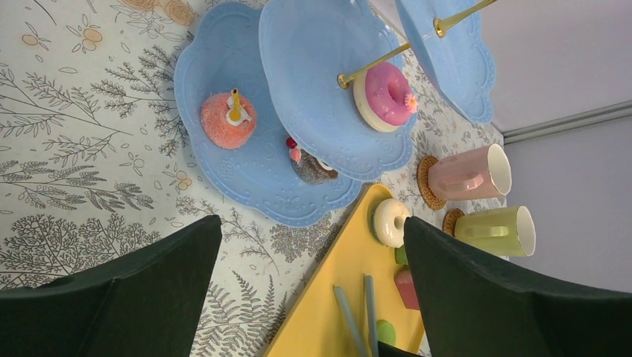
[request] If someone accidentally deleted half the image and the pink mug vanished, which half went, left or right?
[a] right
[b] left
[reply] [a]
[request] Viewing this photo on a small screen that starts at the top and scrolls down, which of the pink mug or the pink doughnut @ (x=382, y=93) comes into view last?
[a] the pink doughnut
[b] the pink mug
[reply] [b]
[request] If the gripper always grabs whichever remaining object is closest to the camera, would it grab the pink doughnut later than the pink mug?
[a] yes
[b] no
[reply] [b]
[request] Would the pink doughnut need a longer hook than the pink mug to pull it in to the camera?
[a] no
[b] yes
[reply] [a]
